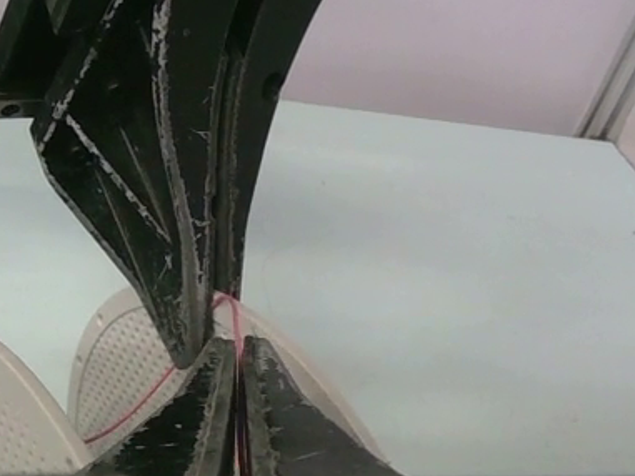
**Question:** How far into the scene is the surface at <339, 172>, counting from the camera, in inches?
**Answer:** 25.1 in

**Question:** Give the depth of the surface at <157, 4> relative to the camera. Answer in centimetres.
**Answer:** 16.0 cm

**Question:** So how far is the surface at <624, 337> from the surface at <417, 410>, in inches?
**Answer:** 7.7 in

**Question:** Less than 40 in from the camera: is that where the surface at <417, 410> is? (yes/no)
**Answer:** Yes

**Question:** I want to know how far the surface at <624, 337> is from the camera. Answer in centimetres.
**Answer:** 54.5 cm

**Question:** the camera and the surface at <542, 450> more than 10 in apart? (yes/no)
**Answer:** Yes

